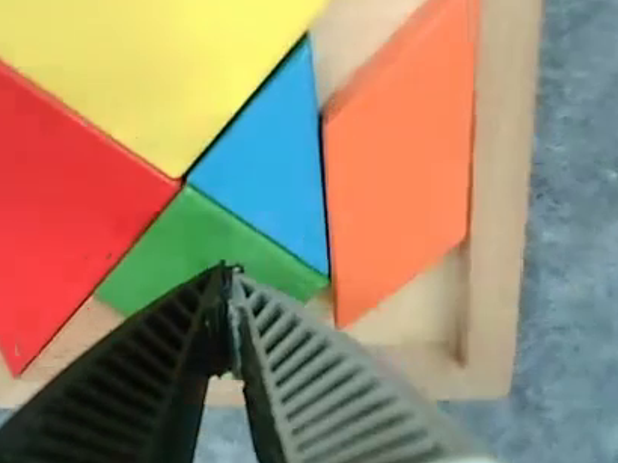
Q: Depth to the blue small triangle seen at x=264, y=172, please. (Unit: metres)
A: Approx. 0.123 m.
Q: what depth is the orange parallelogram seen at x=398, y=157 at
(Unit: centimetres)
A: Approx. 12.2 cm.
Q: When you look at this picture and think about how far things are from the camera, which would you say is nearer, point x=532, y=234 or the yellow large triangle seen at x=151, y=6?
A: The yellow large triangle seen at x=151, y=6.
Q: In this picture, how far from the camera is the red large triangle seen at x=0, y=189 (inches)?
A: Approx. 4.9 in.
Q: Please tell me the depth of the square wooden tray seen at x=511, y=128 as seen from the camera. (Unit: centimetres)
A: Approx. 12.0 cm.
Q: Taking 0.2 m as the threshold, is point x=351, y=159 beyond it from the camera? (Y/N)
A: N.
